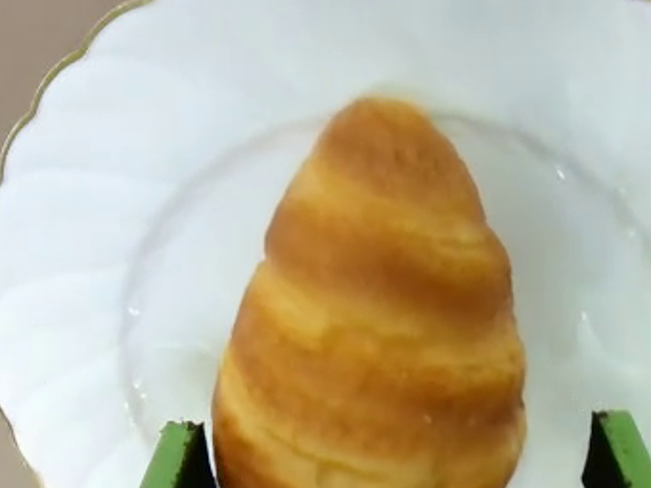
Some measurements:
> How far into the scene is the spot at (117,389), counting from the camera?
Approximately 17.6 cm.
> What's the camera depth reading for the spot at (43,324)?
Approximately 16.9 cm.
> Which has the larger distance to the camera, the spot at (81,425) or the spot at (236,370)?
The spot at (81,425).
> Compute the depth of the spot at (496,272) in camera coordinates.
Approximately 12.7 cm.
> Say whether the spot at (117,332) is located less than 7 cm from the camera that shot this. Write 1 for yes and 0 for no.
0
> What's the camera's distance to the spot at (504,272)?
Approximately 13.0 cm.
